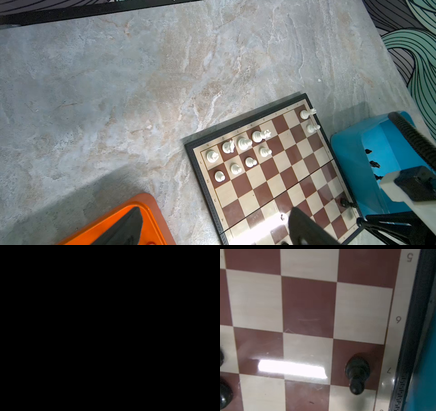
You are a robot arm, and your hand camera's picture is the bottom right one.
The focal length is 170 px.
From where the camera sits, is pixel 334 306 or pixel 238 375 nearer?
pixel 334 306

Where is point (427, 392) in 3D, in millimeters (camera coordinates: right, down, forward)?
(58, 34, 89)

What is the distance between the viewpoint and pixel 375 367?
10.5cm

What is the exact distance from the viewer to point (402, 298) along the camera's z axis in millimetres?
92

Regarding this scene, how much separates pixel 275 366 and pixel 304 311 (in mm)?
40

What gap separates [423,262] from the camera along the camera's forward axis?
86 millimetres

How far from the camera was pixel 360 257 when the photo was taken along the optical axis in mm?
91

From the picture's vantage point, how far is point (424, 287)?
0.289 feet

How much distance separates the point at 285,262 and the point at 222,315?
1.99 inches

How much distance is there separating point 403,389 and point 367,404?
0.085ft

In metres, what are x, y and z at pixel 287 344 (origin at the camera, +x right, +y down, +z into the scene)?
(-0.024, 0.009, 0.111)

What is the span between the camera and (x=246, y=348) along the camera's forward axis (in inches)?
4.60

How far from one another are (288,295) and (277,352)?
3.5 cm

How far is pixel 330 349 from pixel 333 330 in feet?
0.038

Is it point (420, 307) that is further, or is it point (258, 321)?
point (258, 321)

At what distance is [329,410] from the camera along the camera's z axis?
118 millimetres

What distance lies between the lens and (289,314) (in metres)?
0.106

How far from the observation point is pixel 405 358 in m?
0.100

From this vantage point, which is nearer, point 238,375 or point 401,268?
point 401,268

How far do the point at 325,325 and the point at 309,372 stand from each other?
0.106ft

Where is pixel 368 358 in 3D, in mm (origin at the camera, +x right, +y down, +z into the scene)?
(26, 17, 104)
